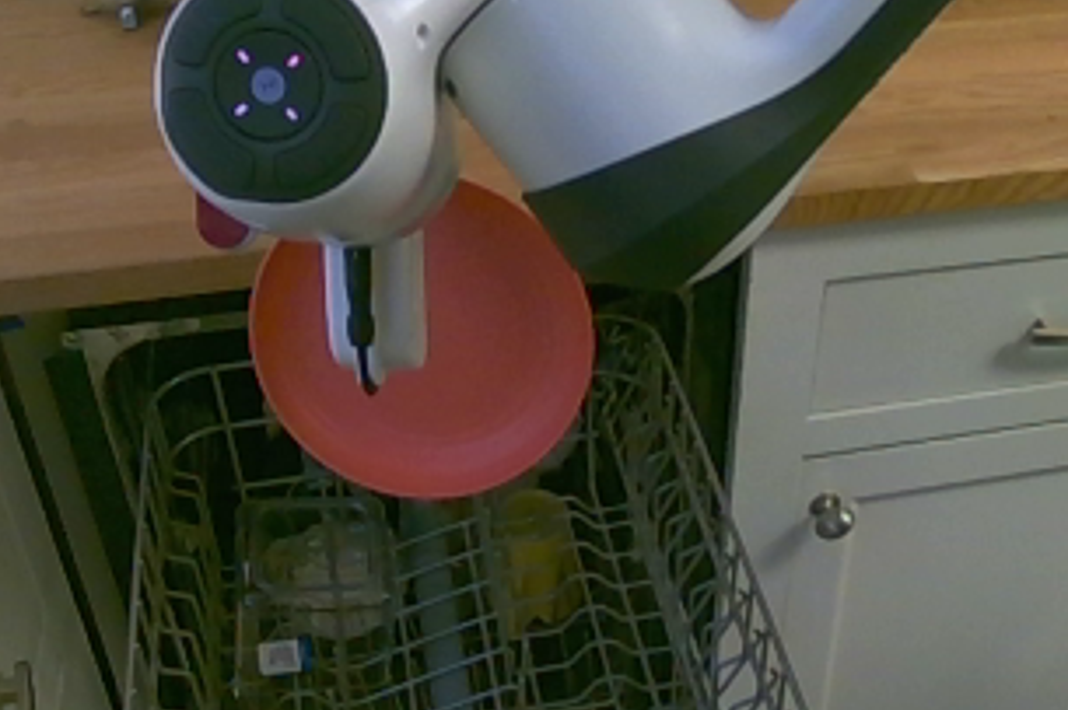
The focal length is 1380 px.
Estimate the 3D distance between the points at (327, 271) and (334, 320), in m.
0.02
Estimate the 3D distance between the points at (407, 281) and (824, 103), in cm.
24.5
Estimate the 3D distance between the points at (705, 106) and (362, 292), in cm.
19.2
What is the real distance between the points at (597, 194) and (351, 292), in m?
0.16
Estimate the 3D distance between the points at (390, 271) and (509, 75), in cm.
15.9
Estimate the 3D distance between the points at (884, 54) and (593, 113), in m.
0.09
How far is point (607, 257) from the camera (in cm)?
46.3
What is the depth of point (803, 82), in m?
0.44
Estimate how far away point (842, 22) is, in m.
0.43
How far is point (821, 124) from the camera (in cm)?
45.0
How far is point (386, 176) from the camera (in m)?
0.44
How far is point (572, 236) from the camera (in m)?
0.47
